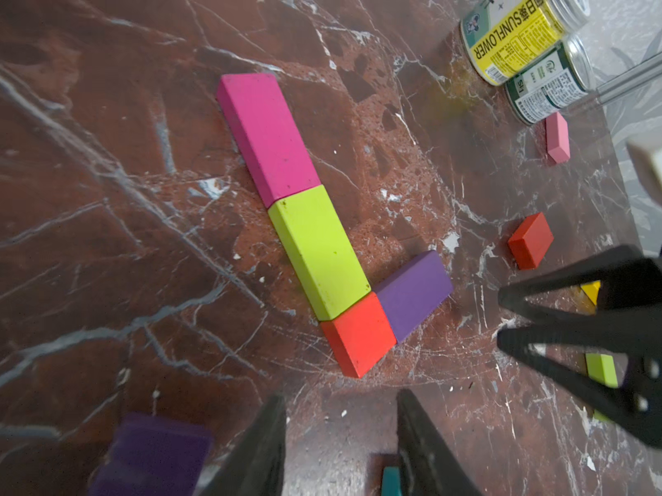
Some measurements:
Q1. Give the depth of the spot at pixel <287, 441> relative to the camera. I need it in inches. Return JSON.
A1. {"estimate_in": 5}

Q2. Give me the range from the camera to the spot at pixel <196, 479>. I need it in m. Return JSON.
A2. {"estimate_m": 0.10}

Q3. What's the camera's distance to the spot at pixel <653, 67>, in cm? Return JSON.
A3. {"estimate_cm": 54}

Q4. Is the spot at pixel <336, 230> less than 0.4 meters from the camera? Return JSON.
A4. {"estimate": true}

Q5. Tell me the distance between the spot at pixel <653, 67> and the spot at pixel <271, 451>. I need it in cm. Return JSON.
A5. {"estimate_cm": 91}

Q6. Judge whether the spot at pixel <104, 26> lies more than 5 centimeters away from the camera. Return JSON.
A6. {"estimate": true}

